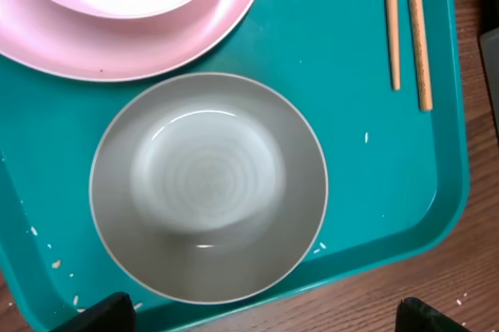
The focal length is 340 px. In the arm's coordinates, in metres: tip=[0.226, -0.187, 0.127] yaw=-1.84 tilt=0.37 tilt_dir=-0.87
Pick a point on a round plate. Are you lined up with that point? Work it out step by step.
Round plate: at (208, 174)
Where the gripper would land: (221, 211)
Error right in the picture ≈ -0.008 m
Error up in the picture ≈ 0.024 m
Picture right, in the arm's axes = (cos(yaw), sin(yaw)) = (cos(-1.84), sin(-1.84)) = (-0.266, -0.964)
Picture up, in the arm's axes = (-sin(yaw), cos(yaw)) = (0.964, -0.266)
Move = error right × picture right + error up × picture up = -0.008 × (-0.266, -0.964) + 0.024 × (0.964, -0.266) = (0.025, 0.001) m
New position = tip + move = (0.226, -0.187) + (0.025, 0.001) = (0.251, -0.186) m
Distance to move = √(0.025² + 0.001²) = 0.025 m
Lined up (within 0.02 m)? 0.025 ≥ 0.02, so no
